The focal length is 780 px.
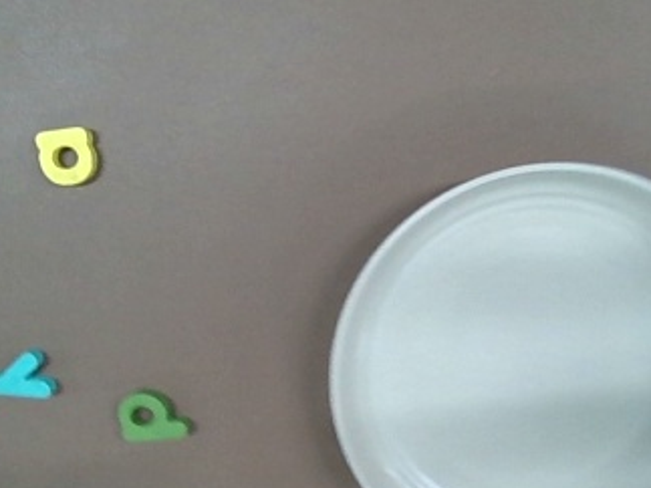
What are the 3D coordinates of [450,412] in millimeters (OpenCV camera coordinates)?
(61, 82, 371)

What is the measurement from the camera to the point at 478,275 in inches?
14.22

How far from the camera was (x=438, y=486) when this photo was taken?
0.374 metres

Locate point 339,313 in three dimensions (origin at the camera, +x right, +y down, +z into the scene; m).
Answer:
(0.007, 0.034, 0.374)

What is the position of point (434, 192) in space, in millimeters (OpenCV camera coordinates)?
(51, -23, 363)

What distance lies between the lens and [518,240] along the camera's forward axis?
35.7 centimetres

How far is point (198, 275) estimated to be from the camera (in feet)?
1.236

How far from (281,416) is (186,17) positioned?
0.626ft

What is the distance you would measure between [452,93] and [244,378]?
166mm

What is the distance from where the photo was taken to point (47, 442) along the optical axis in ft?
1.292

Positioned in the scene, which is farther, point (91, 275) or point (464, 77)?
point (91, 275)

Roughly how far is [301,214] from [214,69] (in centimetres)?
7.5

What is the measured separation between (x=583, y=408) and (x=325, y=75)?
19.9 centimetres

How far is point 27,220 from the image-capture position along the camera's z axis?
1.246ft

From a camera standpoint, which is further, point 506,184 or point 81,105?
point 81,105

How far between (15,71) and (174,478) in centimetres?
20.8

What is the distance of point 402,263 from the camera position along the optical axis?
0.356 m

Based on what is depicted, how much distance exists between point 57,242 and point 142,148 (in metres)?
0.062

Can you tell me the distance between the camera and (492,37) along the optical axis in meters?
0.353

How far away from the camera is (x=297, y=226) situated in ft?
1.214
